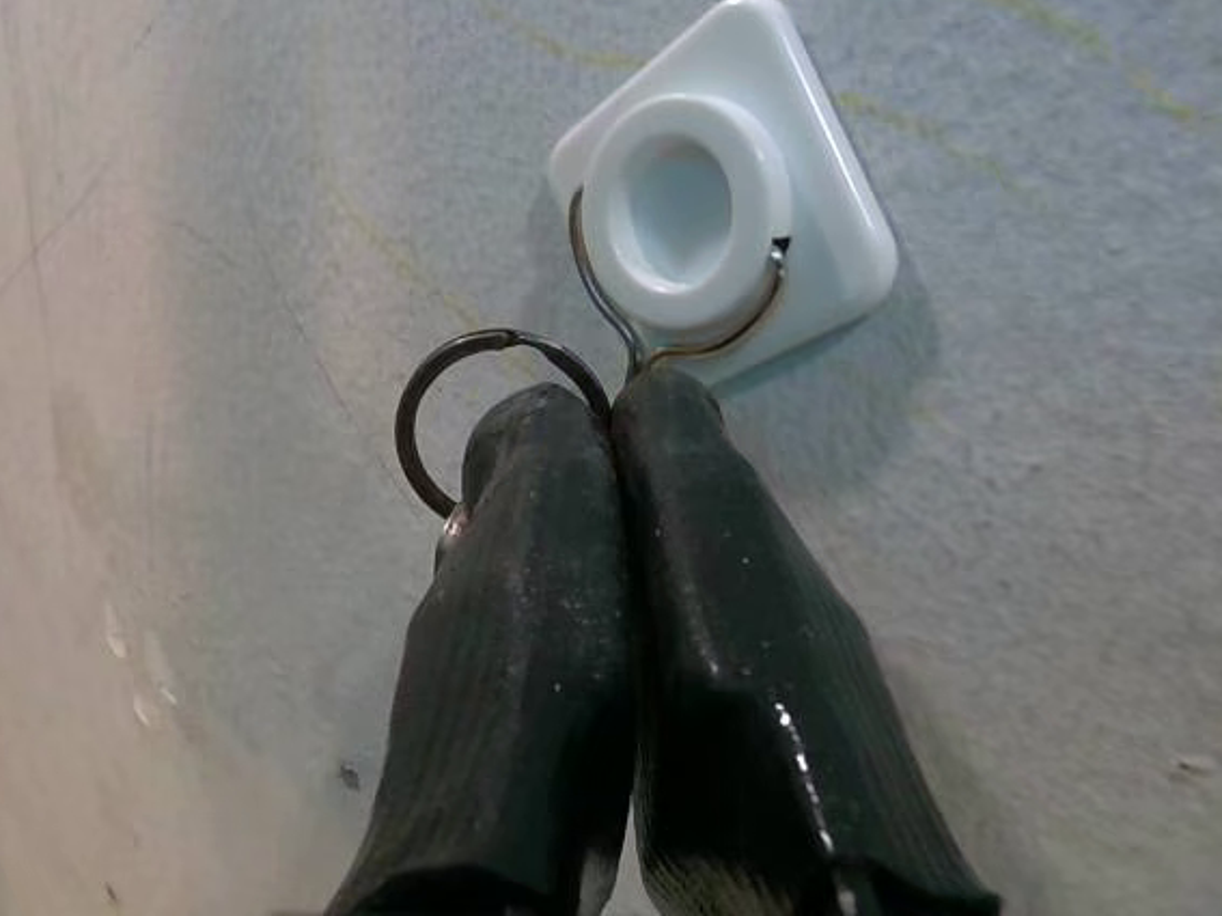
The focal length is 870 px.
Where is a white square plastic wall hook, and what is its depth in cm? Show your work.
Pixel: (716, 156)
Edge pixels: (650, 60), (789, 348)
Apparent size = √((789 − 650)² + (348 − 60)²) = 320 px
Real size ≈ 4.0 cm
Depth = focal length × real size ÷ apparent size = 870 × 4.0 ÷ 320 = 10.9 cm
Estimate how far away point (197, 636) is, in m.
0.234
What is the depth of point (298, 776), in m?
0.202
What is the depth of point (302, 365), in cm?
17.4
